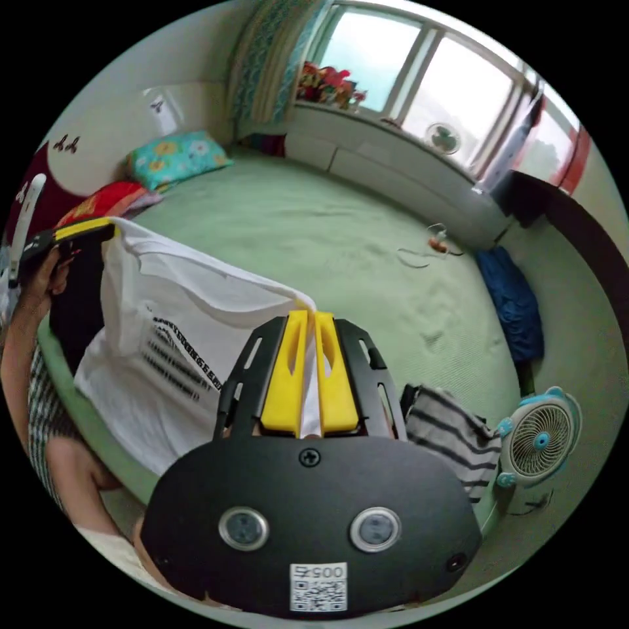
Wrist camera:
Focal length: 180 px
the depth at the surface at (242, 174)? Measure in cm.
about 67.0 cm

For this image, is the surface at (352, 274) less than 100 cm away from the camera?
yep

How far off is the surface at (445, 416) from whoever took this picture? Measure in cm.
about 20.3 cm

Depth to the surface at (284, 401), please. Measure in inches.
about 2.6 in

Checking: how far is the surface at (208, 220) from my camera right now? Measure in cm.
about 44.8 cm

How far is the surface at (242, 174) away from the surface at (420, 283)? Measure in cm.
about 91.0 cm

